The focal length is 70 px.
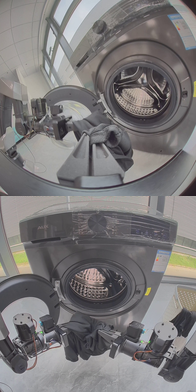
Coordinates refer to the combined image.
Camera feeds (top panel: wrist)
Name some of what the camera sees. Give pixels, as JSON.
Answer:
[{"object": "garment", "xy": [107, 138]}]

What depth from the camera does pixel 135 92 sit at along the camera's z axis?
1.766ft

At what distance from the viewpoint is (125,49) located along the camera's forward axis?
0.192 meters

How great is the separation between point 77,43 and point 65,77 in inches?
47.80

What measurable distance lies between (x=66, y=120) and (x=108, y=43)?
30.2 centimetres

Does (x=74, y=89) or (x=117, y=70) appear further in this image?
(x=74, y=89)

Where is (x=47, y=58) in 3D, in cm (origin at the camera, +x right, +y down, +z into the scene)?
(-198.4, -161.8, 192.0)

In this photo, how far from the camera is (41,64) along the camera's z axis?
2.557 m

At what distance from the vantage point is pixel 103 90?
365 millimetres

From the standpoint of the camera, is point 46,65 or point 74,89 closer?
point 74,89

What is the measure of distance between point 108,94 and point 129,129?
260mm

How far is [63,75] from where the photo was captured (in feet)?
6.396

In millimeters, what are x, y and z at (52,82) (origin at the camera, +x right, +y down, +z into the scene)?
(-2407, -822, 3023)

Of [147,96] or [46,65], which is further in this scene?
[46,65]

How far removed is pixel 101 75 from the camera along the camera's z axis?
12.35 inches

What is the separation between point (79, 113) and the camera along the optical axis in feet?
1.078

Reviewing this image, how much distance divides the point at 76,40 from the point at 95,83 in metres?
1.239

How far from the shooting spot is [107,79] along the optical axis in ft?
1.016
